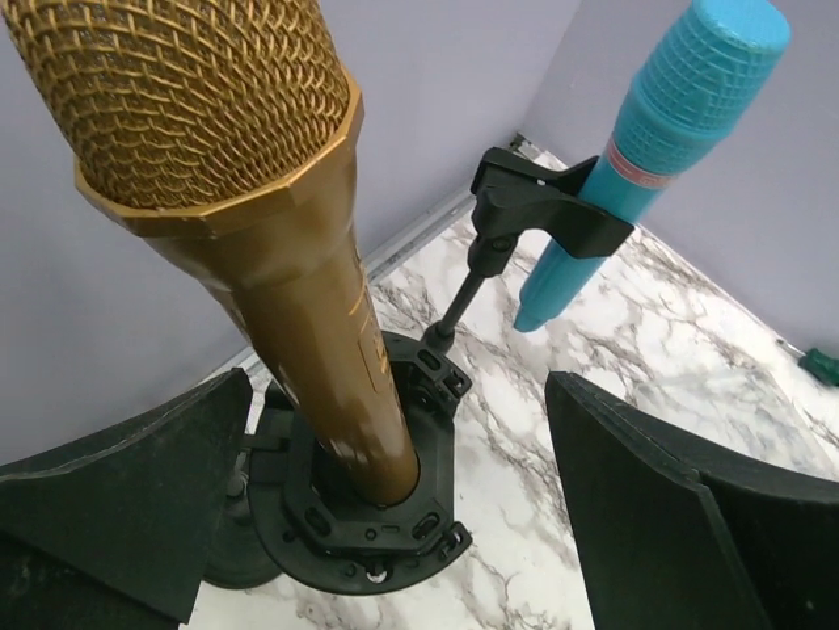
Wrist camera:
Input: If this photo were flipped top-to-bottom, would the black clip at (538,211) appear to the right or left of the gold microphone at (251,197)? Answer in JSON.
Output: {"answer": "right"}
Input: Reading the image from its left edge, does the gold microphone at (251,197) come later than the black clip at (538,211)? Answer in JSON.
Output: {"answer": "no"}
Input: First claim: the gold microphone at (251,197) is closer to the camera than the blue microphone at (656,158). Second claim: the blue microphone at (656,158) is closer to the camera than the gold microphone at (251,197). Which should be accepted, the first claim or the second claim? Answer in JSON.
Output: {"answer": "the first claim"}
Input: Suppose you skip the gold microphone at (251,197) except when it is farther from the camera than the black clip at (538,211). Do you skip the gold microphone at (251,197)? Answer in JSON.
Output: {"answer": "yes"}
